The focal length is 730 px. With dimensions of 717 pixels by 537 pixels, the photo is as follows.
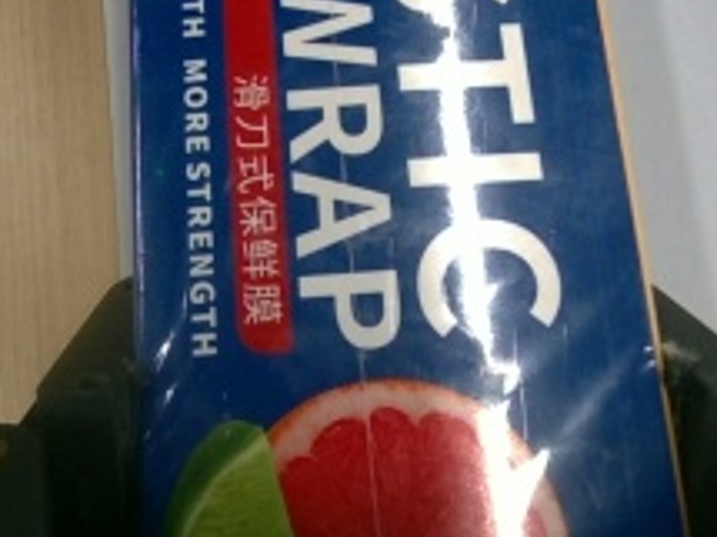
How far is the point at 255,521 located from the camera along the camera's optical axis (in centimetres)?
5.9

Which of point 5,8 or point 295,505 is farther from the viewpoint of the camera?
point 5,8

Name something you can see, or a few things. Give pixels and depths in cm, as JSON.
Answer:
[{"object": "box", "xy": [398, 315], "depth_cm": 6.2}]

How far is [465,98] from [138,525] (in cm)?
4.9

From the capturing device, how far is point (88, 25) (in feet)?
0.615

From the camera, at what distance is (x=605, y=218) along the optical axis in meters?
0.064

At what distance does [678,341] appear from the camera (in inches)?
2.98

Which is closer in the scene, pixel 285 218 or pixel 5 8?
pixel 285 218

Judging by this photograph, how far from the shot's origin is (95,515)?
65 mm

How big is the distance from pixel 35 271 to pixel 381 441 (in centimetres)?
13.9

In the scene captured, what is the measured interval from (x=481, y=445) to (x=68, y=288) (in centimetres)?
13.8

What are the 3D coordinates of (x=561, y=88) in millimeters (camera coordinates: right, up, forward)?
(18, 16, 67)

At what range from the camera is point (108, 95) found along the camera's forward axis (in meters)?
0.183

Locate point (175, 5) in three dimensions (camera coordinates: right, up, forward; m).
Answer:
(-0.017, 0.024, 0.067)

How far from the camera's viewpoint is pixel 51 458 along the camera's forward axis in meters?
0.062

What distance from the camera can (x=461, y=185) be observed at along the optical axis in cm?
6.4

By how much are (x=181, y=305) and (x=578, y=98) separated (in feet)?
0.131
